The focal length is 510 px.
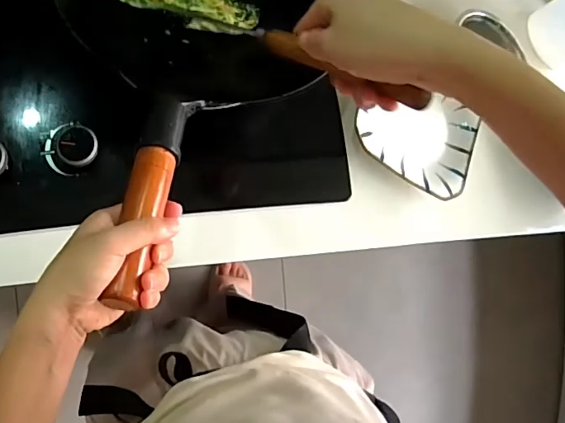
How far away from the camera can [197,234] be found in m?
0.60

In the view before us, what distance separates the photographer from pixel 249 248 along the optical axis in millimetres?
617

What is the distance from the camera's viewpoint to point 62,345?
0.33m

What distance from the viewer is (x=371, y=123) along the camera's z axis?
0.67m
